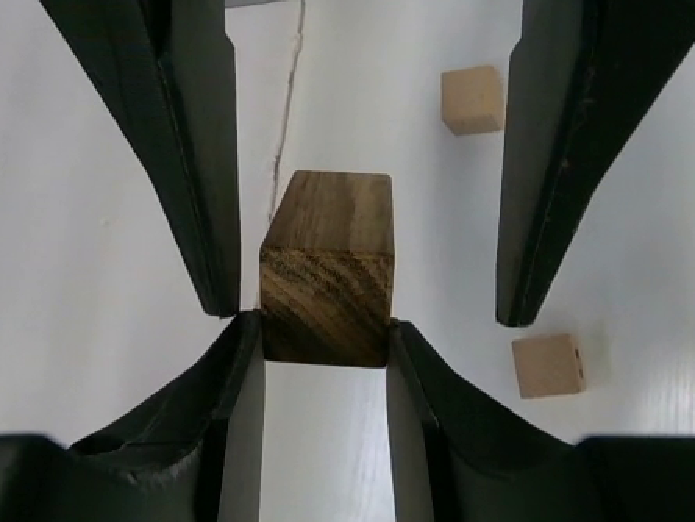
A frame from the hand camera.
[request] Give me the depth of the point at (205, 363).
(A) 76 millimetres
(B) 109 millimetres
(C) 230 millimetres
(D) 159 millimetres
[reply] B
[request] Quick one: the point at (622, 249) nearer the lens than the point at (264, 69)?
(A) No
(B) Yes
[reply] B
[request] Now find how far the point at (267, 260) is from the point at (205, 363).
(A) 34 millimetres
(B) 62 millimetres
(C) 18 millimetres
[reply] A
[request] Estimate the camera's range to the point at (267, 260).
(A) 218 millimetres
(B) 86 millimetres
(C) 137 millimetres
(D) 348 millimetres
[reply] C
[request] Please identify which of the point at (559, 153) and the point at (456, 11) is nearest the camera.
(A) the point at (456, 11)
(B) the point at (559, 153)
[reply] B
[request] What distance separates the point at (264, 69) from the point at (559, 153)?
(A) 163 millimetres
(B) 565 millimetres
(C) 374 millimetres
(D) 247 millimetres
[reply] C
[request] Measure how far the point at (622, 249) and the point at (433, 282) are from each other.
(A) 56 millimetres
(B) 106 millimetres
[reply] B
